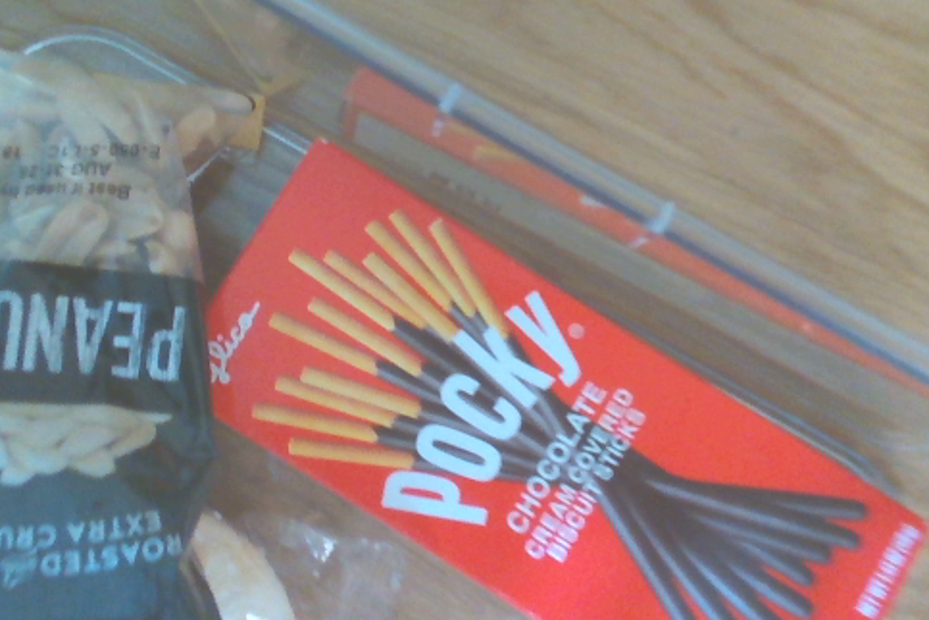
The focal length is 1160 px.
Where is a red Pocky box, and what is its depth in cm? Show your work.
Pixel: (404, 362)
Endpoints: (474, 577), (628, 331)
Size in pixels = √((628 - 474)² + (577 - 331)²) = 290 px
Real size ≈ 5.8 cm
Distance from the camera = focal length × real size / size in pixels = 1160 × 5.8 / 290 = 23.2 cm
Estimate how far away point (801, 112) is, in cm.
26.2
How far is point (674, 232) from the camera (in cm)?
25.9
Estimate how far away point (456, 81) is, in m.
0.258
